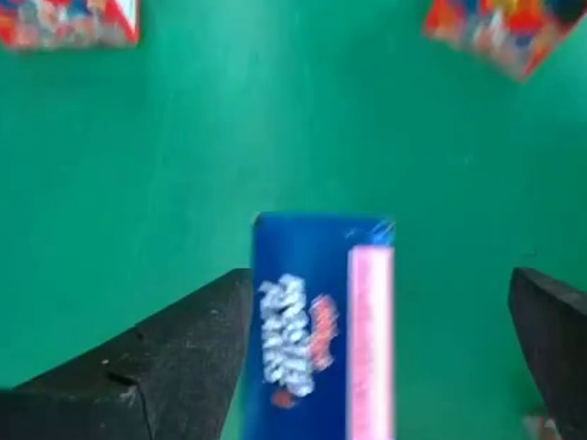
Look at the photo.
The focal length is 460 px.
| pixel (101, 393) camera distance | 6 cm |
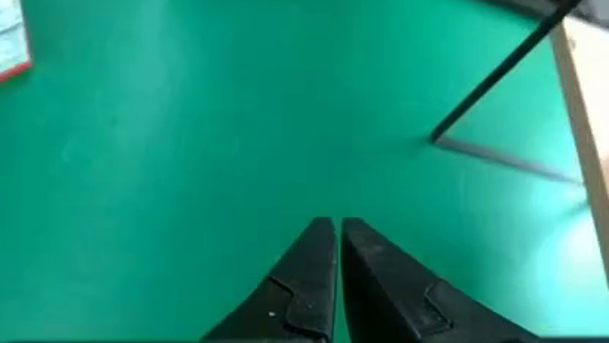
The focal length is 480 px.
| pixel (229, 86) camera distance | 36 cm |
